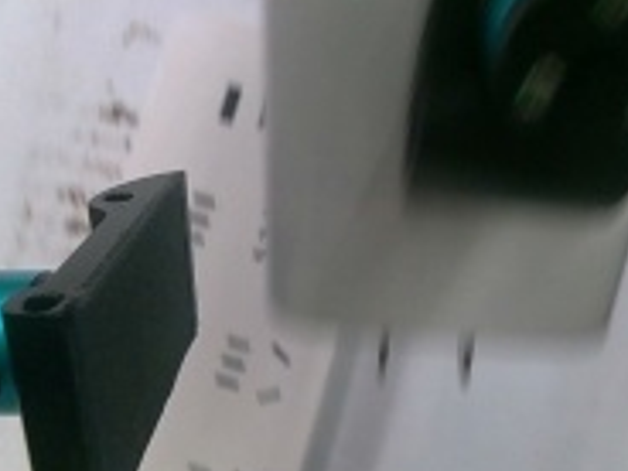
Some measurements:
Comparing the point at (1, 206) and the power strip at (220, 435), the smaller distance from the camera belongs to the power strip at (220, 435).
From the camera's viewpoint, the closer of the point at (274, 424) and the point at (148, 69) is the point at (274, 424).
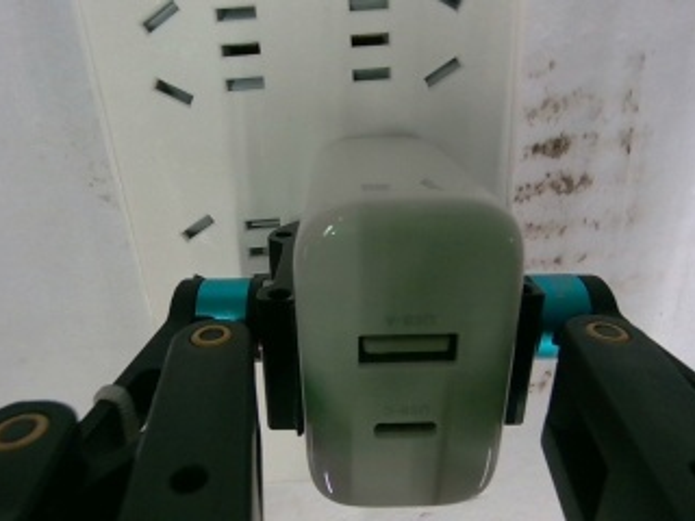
Comparing the glossy white USB charger at (407, 359) and the point at (92, 307), the smaller distance from the camera belongs to the glossy white USB charger at (407, 359).
From the camera's viewpoint, the closer of the point at (307, 113) and the point at (378, 352) is the point at (378, 352).
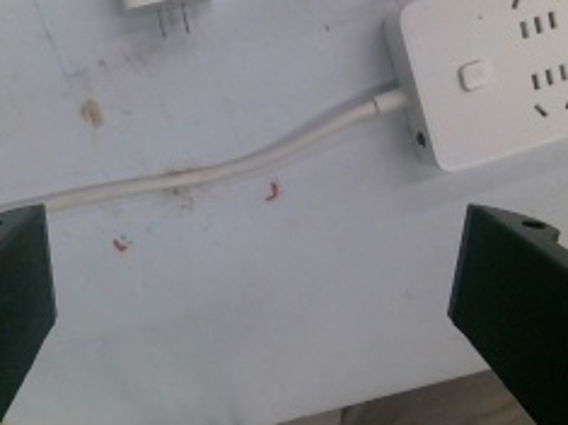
Comparing the point at (119, 397) and the strip at (559, 49), the smaller distance from the camera belongs to the strip at (559, 49).
